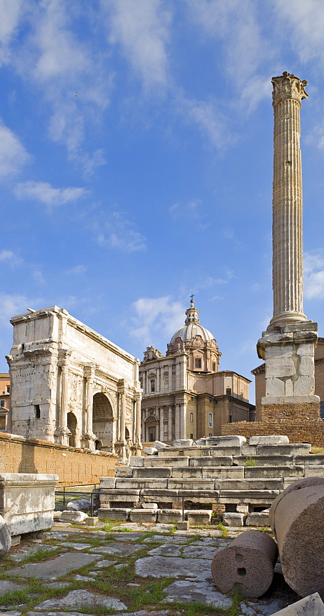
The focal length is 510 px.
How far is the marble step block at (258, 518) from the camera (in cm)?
784.0
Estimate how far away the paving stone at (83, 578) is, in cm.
469.1
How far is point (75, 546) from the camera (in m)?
6.332
